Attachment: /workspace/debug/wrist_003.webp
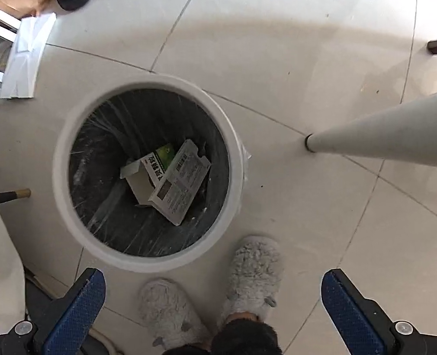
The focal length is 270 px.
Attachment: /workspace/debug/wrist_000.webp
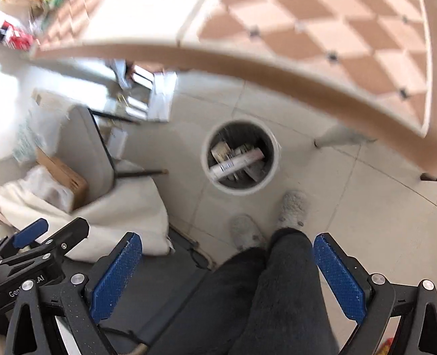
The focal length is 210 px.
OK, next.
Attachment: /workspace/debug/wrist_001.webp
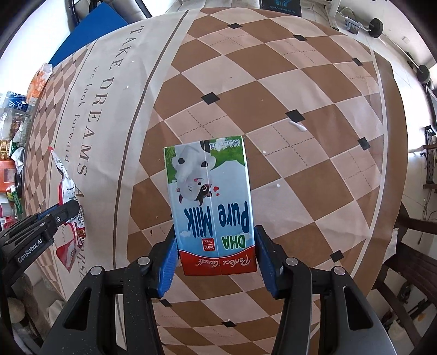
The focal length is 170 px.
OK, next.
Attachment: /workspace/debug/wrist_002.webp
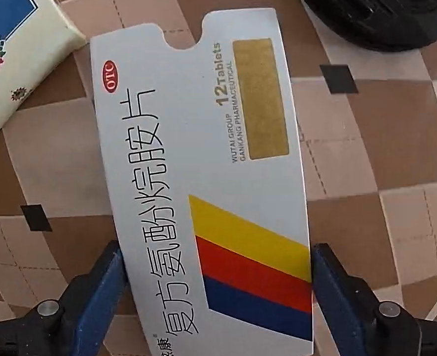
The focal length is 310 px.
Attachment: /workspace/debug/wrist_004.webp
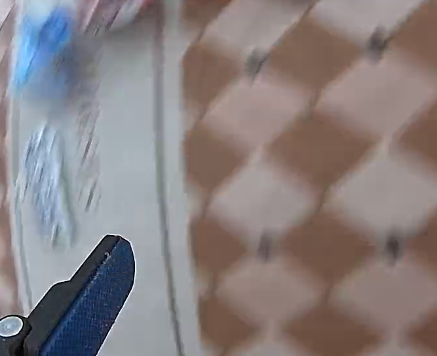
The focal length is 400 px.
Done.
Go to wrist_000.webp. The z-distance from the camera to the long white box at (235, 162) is 27 inches.
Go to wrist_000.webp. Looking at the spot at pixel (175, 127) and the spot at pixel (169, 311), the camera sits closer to the spot at pixel (169, 311).
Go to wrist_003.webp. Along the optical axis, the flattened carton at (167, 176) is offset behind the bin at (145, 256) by 4 inches.
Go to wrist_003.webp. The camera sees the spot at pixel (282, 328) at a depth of 23 inches.
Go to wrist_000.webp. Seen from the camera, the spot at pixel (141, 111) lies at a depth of 39 inches.
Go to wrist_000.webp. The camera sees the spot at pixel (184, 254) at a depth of 36 inches.
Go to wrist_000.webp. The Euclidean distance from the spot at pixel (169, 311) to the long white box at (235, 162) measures 22 inches.
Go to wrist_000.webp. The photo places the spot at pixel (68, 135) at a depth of 26 inches.
